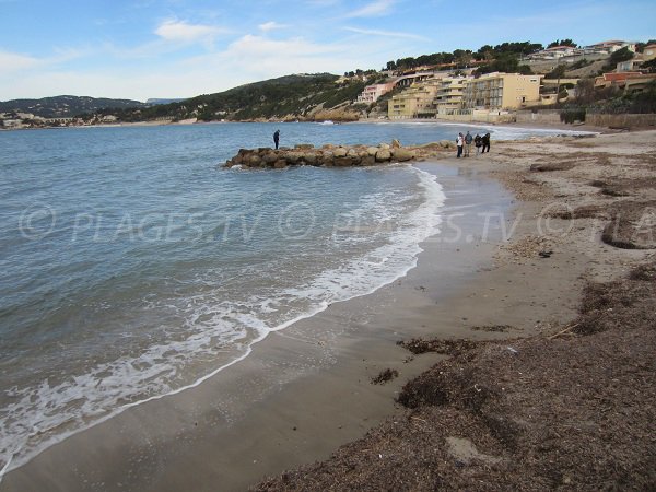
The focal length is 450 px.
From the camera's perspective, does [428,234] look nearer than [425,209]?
Yes

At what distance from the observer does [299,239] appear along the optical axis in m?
12.7

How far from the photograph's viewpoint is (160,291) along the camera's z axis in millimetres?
9016

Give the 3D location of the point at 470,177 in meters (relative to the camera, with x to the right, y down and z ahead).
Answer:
(7.13, -3.41, 22.50)

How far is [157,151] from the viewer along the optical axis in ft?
185

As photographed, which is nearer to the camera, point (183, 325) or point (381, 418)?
point (381, 418)

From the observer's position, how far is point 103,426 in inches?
197

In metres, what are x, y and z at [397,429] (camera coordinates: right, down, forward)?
(0.64, 1.69, 4.15)

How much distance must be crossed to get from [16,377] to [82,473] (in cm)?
256

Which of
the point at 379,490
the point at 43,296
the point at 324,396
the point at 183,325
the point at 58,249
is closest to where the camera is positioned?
the point at 379,490

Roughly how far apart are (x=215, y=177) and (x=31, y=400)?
24948mm

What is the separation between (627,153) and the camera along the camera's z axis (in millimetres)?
23844

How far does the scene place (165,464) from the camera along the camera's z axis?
171 inches

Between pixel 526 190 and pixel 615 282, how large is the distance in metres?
10.7

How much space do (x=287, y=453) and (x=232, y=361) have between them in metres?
2.15

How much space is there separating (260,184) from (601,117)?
139 ft

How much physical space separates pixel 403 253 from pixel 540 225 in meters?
4.17

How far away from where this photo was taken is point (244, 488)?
13.0ft

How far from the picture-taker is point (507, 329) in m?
6.48

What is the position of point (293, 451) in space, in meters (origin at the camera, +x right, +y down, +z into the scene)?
(-0.33, 1.98, 4.36)

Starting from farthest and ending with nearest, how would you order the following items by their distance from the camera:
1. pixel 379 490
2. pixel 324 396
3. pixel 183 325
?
pixel 183 325 > pixel 324 396 > pixel 379 490

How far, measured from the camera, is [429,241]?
11.8 meters

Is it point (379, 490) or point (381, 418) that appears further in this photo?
point (381, 418)
